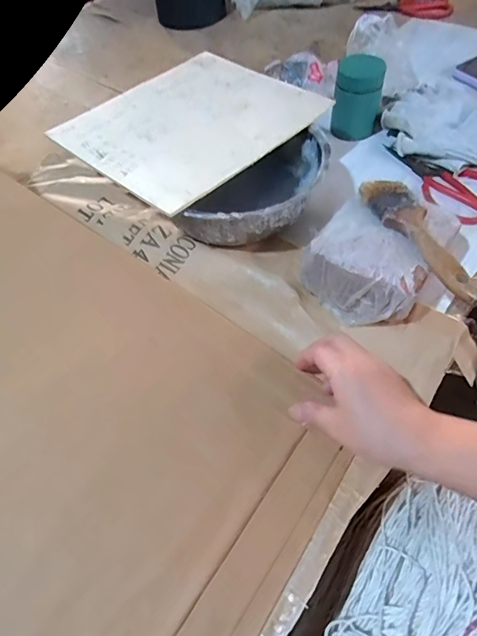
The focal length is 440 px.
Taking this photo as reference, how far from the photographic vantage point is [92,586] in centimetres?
31.7

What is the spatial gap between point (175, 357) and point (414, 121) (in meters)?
0.489

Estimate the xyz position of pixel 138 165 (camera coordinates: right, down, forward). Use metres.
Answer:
(-0.112, -0.172, 0.497)

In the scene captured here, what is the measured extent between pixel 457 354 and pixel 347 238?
0.498 ft

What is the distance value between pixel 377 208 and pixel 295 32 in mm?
636

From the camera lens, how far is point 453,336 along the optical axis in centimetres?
42.5

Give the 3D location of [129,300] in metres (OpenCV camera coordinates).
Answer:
(-0.102, -0.017, 0.412)

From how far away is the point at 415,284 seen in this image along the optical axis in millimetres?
401

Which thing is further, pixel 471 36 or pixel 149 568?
pixel 471 36

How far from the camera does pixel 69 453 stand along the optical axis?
14.00 inches

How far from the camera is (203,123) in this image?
1.767 feet

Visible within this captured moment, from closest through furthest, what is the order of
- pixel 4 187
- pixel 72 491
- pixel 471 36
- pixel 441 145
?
1. pixel 72 491
2. pixel 4 187
3. pixel 441 145
4. pixel 471 36

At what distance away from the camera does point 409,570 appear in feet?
1.213

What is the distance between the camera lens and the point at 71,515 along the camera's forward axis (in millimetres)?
339

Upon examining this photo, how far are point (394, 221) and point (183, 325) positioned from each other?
0.232 metres

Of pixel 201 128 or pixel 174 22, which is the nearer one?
pixel 201 128

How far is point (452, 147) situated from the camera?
580 millimetres

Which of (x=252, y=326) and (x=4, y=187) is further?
(x=4, y=187)

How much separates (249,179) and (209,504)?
33.9 cm

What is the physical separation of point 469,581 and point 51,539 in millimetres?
325

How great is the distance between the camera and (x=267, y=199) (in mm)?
512

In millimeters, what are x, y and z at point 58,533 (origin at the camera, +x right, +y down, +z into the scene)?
(-135, 162, 332)

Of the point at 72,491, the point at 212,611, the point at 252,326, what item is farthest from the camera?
the point at 252,326
